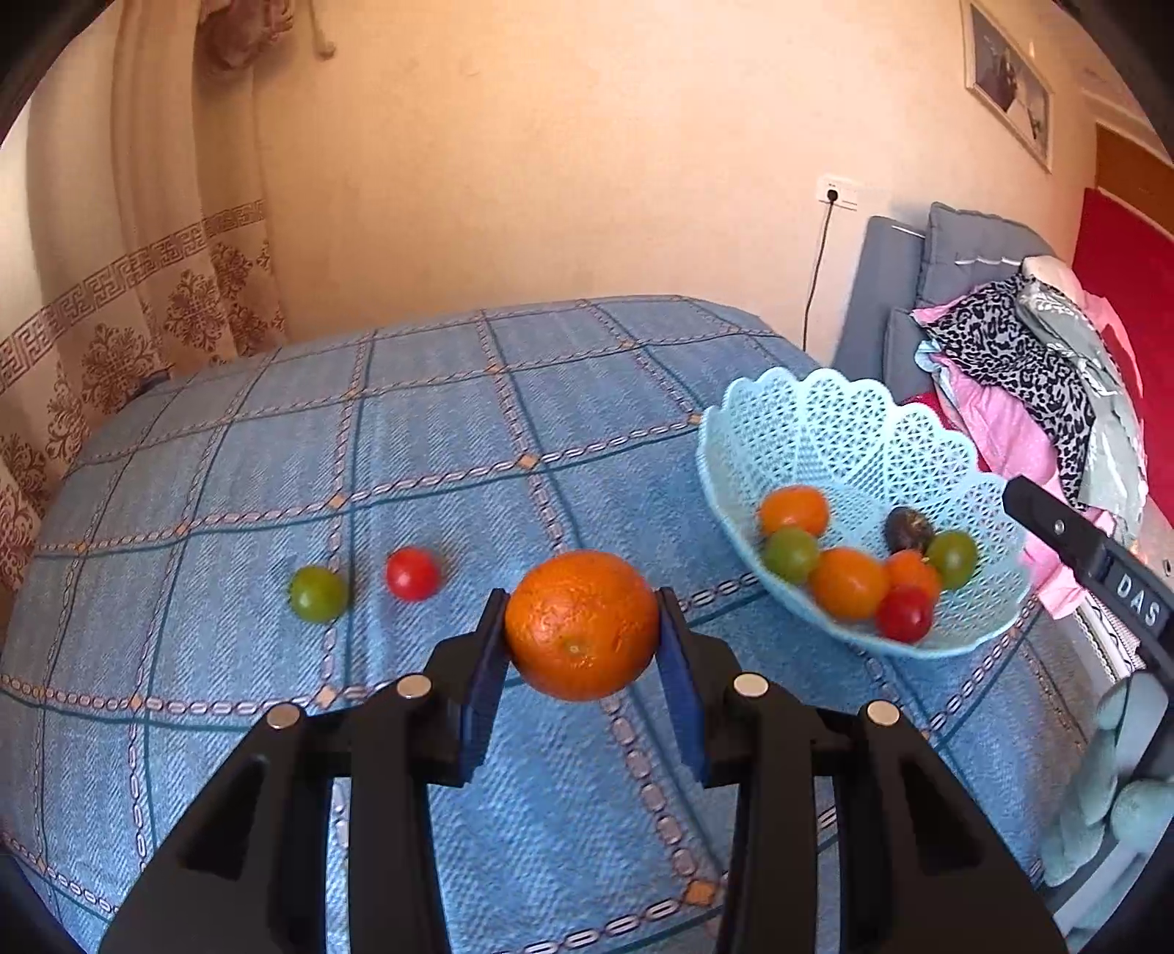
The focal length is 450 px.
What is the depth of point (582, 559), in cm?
10.7
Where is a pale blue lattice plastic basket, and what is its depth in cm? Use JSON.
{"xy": [829, 432], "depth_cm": 28.3}
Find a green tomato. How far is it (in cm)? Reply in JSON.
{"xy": [320, 597], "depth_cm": 18.3}
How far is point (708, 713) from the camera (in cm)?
7.2
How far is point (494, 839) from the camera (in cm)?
13.0
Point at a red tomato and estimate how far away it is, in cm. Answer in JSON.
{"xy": [413, 574], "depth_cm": 20.0}
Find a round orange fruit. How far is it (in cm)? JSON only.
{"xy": [580, 617], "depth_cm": 9.6}
